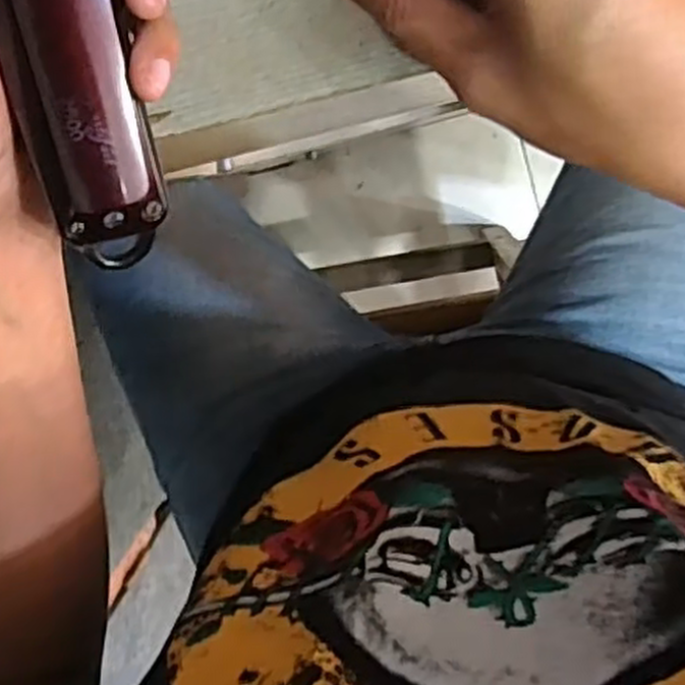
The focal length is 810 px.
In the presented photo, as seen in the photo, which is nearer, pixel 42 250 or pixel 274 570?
pixel 42 250

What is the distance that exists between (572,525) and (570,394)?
0.16 meters

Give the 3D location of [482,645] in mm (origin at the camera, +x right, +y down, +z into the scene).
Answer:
(44, 94, 289)

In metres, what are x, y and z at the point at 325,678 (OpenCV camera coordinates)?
(-0.007, 0.099, 0.271)

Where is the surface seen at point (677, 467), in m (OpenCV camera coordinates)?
(0.151, 0.052, 0.399)

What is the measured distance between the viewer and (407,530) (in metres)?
0.34

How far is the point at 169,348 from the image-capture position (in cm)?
61.5

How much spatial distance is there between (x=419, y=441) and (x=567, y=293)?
254mm

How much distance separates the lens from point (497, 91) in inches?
9.05

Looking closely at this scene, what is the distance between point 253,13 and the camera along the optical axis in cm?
26.6

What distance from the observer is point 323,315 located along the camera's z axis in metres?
0.65

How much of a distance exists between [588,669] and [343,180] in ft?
3.12

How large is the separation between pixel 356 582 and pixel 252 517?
8.9 cm

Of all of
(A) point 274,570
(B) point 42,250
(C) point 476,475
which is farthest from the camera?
(C) point 476,475

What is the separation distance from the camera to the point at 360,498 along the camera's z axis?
0.37 metres

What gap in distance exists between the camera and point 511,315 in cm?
63.3

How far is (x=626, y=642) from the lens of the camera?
273 mm

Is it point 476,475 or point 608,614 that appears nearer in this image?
point 608,614

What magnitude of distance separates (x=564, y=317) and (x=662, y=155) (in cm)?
39.5

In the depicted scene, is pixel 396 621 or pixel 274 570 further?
pixel 274 570

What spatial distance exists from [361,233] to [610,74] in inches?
38.61

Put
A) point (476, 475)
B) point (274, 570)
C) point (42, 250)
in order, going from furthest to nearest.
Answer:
point (476, 475), point (274, 570), point (42, 250)

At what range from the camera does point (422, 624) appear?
29.7cm
